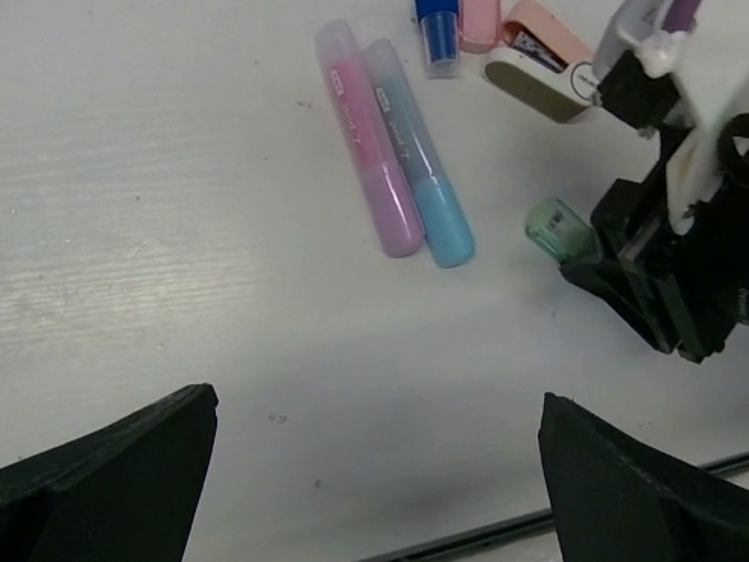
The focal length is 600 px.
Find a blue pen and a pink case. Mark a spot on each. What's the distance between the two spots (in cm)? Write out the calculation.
Blue pen: at (450, 240), depth ≈ 30.6 cm
Pink case: at (470, 3), depth ≈ 31.3 cm
Offset in the image plane ≈ 12.7 cm
Depth offset = 31.3 - 30.6 = 0.7 cm
Total distance = √(offset in the image plane² + depth offset²) = √(12.7² + 0.7²) = 12.7 cm
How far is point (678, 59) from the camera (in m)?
0.175
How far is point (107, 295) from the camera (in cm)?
27.9
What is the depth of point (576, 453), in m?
0.117
